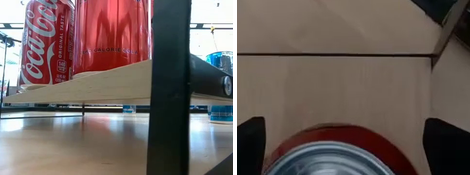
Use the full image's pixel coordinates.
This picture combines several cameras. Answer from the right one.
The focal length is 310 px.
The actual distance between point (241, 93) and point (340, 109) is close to 7.8 cm.
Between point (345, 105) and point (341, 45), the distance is 7.3 cm.
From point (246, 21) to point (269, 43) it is 3.4 cm.
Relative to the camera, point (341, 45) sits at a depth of 27.5 cm.
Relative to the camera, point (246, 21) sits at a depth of 28.8 cm.
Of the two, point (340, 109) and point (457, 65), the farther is point (457, 65).
